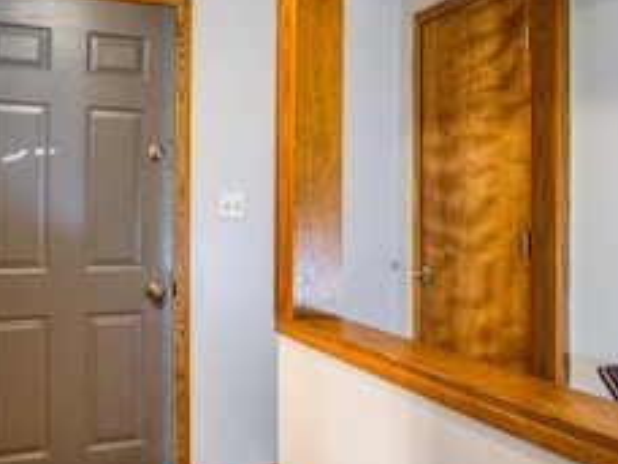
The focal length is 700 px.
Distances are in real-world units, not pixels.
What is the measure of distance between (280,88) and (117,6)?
127 cm

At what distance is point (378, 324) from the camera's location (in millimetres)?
3367

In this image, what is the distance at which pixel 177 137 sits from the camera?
3028 mm

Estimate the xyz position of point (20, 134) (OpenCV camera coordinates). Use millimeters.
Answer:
(-1080, -382, 2855)

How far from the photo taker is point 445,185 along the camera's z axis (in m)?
3.01

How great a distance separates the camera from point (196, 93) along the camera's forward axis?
305cm

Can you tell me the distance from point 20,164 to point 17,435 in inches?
41.1

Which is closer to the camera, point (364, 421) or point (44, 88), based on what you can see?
point (364, 421)

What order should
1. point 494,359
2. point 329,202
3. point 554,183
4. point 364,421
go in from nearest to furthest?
point 364,421
point 329,202
point 554,183
point 494,359

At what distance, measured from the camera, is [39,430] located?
2915mm

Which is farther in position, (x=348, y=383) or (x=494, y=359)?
(x=494, y=359)

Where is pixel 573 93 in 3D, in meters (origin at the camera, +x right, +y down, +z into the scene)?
(0.93, -0.48, 2.31)

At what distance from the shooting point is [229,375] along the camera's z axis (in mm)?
3149

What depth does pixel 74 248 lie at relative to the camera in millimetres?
2931

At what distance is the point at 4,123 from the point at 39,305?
71 centimetres

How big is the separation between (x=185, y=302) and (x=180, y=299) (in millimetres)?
26

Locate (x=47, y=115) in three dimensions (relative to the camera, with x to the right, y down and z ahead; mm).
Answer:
(-990, -461, 2878)

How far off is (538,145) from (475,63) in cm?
58

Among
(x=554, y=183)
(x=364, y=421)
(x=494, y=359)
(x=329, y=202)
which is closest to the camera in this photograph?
(x=364, y=421)

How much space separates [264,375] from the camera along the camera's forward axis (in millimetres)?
3188

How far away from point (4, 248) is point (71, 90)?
26.0 inches

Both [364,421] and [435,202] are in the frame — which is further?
[435,202]

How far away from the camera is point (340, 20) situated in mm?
1928
